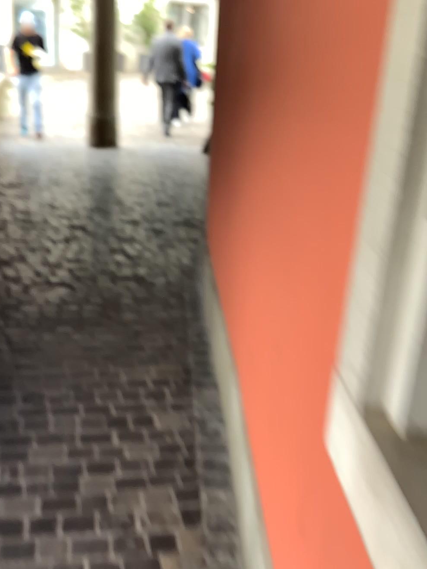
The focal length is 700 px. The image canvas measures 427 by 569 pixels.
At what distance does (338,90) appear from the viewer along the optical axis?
3.78 feet

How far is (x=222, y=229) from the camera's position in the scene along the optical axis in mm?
2859

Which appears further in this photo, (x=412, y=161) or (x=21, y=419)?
(x=21, y=419)

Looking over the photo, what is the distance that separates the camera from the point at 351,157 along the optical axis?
3.38ft

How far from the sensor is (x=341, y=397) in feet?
3.19

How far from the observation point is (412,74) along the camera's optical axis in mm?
835

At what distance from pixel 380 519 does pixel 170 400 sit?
1.98 meters

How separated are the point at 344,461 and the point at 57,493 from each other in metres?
1.39

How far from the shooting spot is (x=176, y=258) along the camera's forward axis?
4501 mm

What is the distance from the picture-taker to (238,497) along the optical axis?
2.12 metres

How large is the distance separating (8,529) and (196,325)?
1669mm

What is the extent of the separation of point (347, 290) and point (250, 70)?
1724 mm

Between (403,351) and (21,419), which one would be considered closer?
(403,351)

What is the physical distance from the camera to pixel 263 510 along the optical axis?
1.57 m

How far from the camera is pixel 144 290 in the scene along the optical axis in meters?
3.85

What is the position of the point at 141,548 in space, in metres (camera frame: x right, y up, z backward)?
(-0.20, -0.73, -1.91)

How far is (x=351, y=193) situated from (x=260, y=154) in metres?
1.39

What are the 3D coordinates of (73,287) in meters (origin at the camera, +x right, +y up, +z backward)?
(-0.77, -0.02, -3.81)

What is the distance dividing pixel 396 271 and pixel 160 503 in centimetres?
146

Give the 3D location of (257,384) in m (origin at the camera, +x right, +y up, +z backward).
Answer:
(0.12, -0.27, -1.93)
